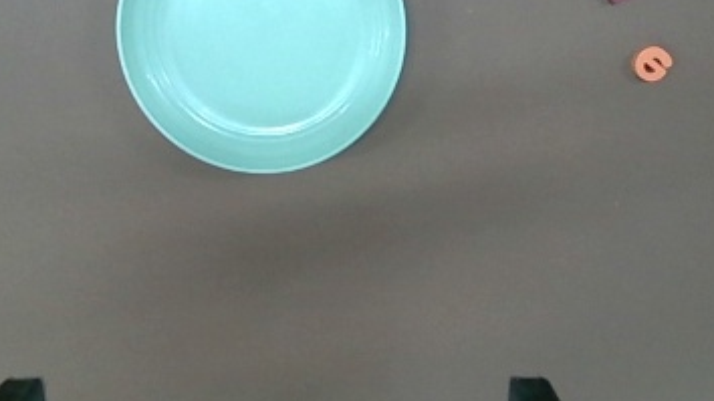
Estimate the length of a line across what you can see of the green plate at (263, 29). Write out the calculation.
True size ~ 19.5 cm
Opposite edges: (117, 30), (404, 30)
Size in the image = 404 - 117 = 287 px
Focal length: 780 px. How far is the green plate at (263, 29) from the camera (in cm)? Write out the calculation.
Depth = focal length * true size / size in the image = 780 * 19.5 / 287 = 53.0 cm
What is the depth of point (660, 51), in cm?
56.4
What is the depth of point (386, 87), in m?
0.544
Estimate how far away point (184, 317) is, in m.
0.598
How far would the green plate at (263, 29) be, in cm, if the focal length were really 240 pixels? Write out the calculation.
Depth = focal length * true size / size in the image = 240 * 19.5 / 287 = 16.3 cm
